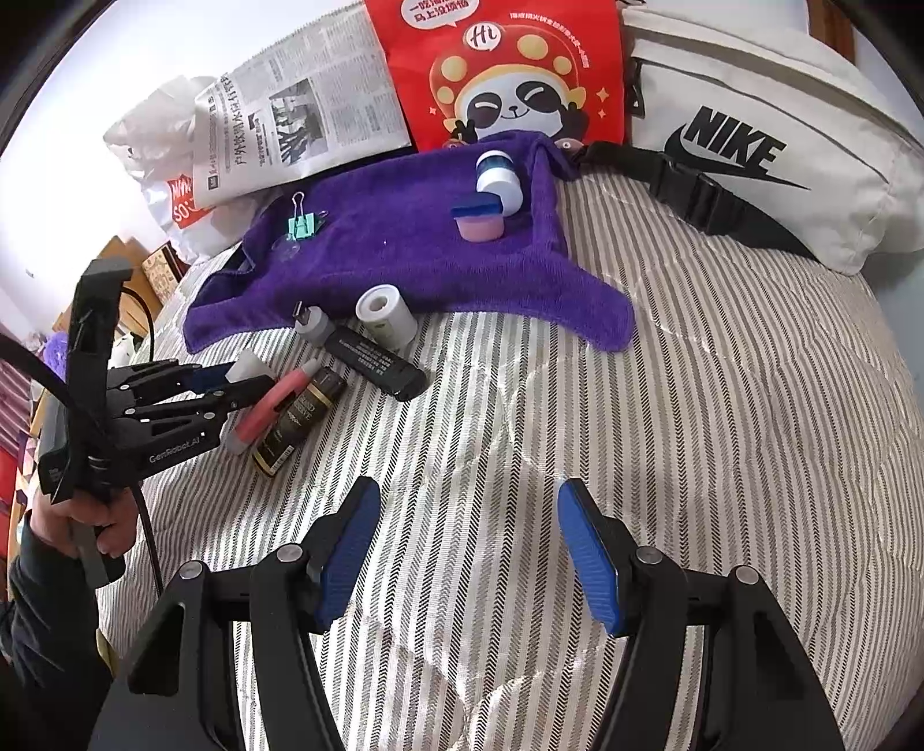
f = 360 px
### Roughly how far is the black strap at column 700, row 201 from the white tape roll at column 383, row 311 in the actual scene?
I'd say 0.253m.

### Jaw opening for the white tape roll at column 383, row 311?
I'd estimate 0.027m.

